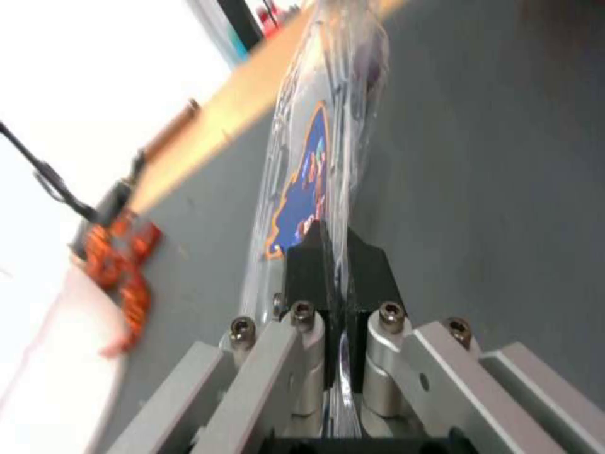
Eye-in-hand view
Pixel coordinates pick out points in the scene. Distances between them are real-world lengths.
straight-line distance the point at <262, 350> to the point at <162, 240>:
43.2 centimeters
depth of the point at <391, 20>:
36.2 centimeters
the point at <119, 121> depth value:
67.6 centimeters
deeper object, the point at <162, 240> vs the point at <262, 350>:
the point at <162, 240>
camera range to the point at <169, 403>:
6.6 centimeters
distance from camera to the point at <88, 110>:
67.2 centimeters
